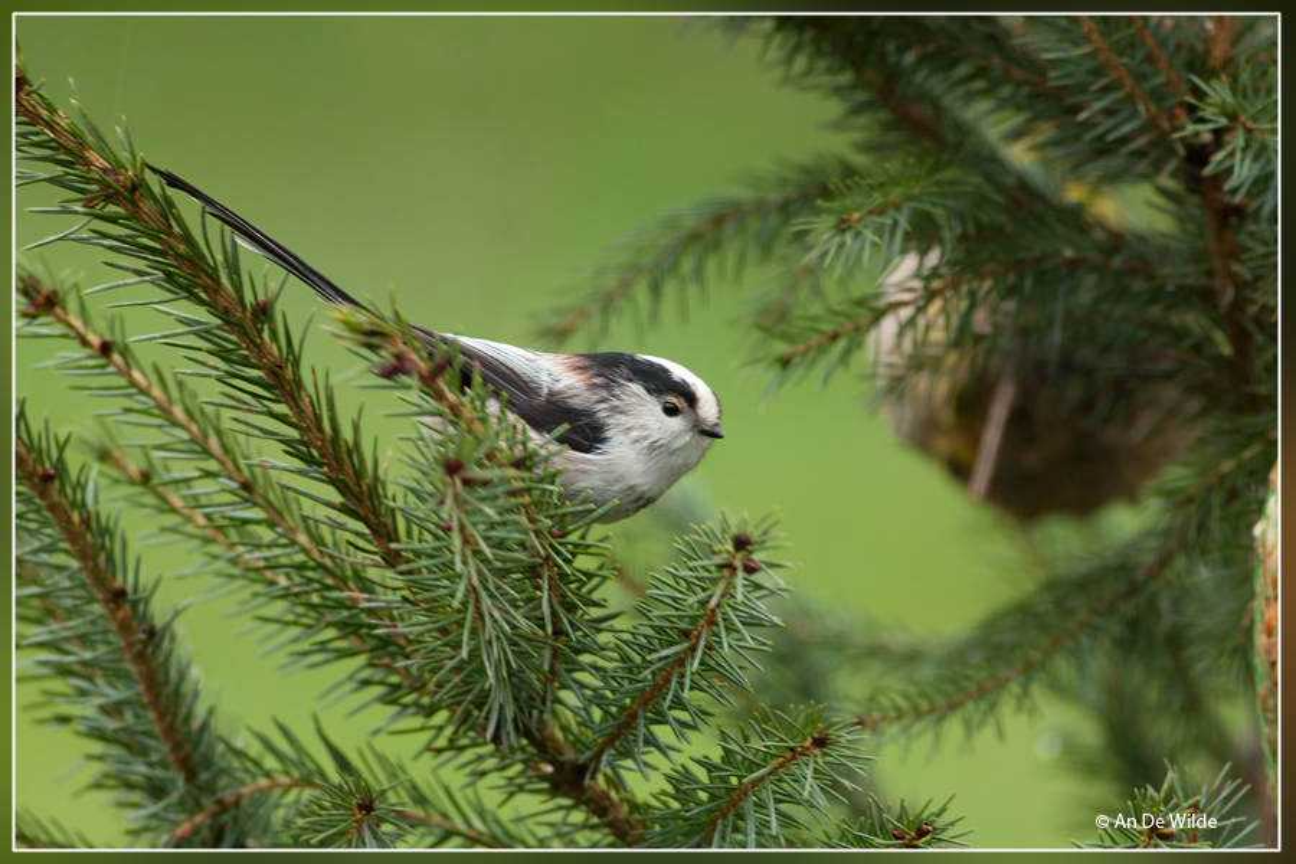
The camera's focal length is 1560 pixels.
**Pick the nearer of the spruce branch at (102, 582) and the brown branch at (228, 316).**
the brown branch

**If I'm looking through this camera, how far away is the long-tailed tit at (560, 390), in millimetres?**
about 330mm

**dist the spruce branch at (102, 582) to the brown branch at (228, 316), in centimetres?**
about 8.3cm

